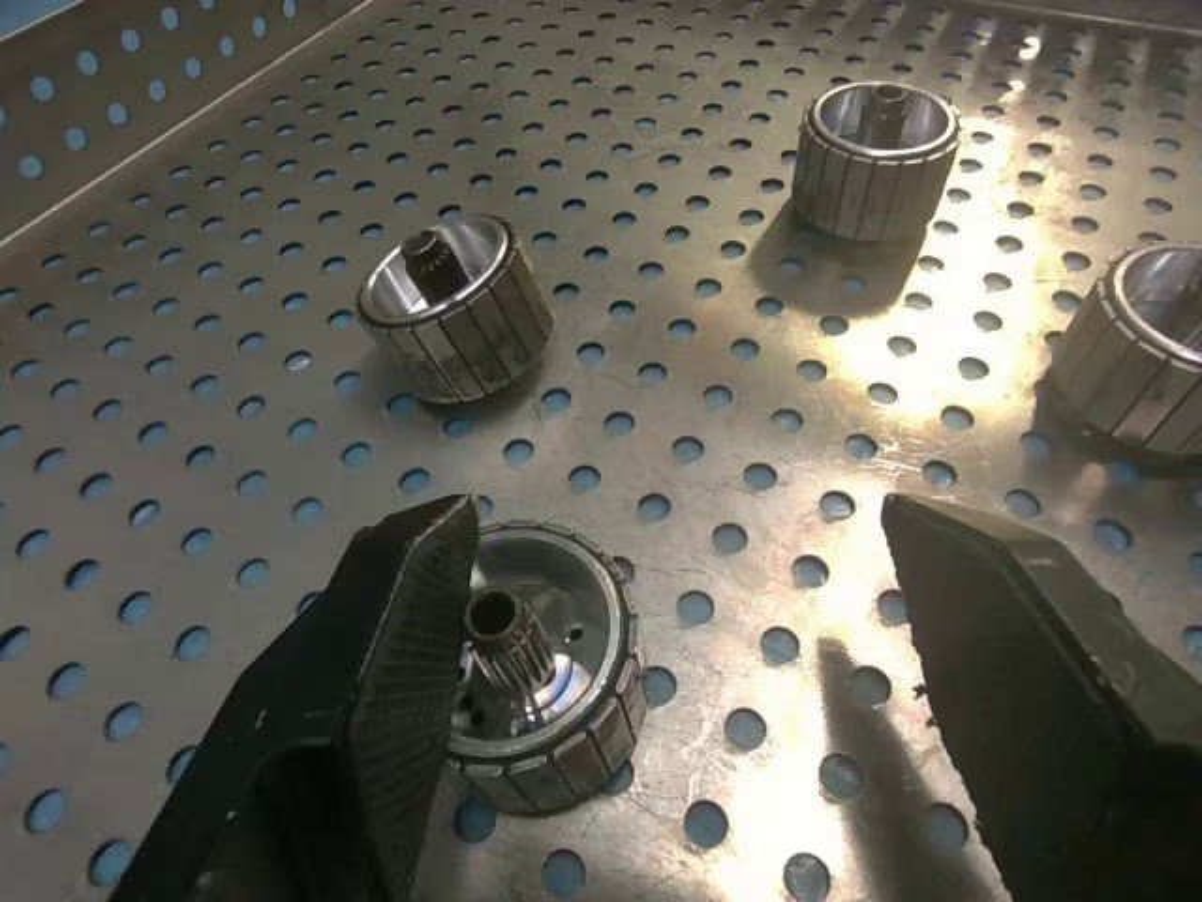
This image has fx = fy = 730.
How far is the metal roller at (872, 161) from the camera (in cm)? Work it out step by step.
True size ~ 3.3 cm
Opposite edges: (799, 150), (946, 172)
Size in the image = sqrt((946 - 799)**2 + (172 - 150)**2) = 149 px
Distance = focal length * true size / size in the image = 730 * 3.3 / 149 = 16.2 cm
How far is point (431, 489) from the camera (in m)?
0.147
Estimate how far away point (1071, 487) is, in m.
0.138
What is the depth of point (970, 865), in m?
0.100
